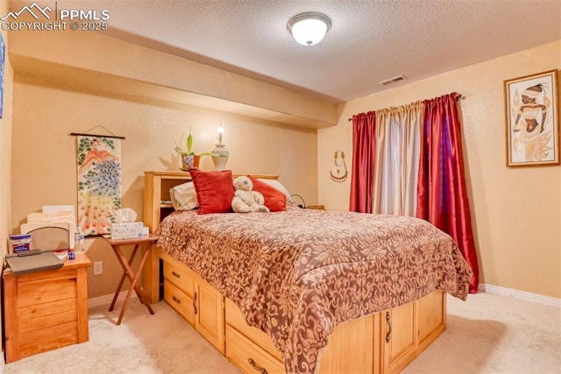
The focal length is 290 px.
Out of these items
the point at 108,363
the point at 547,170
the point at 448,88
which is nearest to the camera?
the point at 108,363

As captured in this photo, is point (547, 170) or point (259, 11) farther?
point (547, 170)

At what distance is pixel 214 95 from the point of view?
9.80 feet

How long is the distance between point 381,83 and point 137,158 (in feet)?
9.54

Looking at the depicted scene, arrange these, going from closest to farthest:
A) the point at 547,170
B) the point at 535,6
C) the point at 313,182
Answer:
the point at 535,6 < the point at 547,170 < the point at 313,182

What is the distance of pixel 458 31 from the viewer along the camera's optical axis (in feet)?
7.61

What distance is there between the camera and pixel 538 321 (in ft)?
7.27

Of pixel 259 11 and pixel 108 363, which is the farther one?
pixel 259 11

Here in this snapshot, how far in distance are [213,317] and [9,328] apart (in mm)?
1194

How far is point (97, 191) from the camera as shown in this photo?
2.63m

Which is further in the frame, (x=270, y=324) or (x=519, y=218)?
(x=519, y=218)

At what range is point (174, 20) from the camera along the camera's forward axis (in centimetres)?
216

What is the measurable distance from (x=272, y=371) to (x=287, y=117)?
3094mm

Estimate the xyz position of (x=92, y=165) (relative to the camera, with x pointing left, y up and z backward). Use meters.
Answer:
(1.71, 0.20, -2.60)

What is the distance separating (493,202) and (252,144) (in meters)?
2.81

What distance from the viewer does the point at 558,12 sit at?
2082 millimetres

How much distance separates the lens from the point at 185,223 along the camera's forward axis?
2.28 m

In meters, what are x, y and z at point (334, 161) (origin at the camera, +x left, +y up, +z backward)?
(-0.83, 0.39, -4.38)

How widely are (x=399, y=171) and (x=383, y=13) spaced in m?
1.96

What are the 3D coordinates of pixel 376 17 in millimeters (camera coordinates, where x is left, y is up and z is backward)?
(-713, 1263, -2121)

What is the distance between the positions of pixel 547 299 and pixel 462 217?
3.10ft

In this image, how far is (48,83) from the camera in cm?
242

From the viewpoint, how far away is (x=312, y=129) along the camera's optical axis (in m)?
4.57
